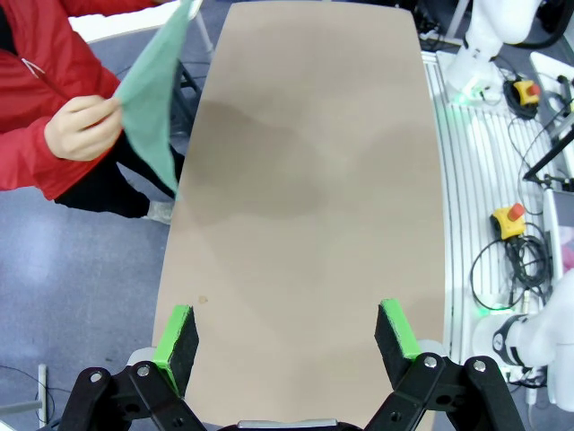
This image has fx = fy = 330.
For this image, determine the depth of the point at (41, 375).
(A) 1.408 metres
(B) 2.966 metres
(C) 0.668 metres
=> A
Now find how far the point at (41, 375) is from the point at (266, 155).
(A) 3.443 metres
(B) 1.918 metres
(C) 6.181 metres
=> B
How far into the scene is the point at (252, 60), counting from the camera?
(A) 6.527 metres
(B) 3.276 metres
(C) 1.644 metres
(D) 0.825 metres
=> D
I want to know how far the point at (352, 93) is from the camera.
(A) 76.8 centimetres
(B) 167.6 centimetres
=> A
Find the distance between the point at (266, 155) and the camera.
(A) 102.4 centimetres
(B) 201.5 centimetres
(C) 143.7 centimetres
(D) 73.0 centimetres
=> D
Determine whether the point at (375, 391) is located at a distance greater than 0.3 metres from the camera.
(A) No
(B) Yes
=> B
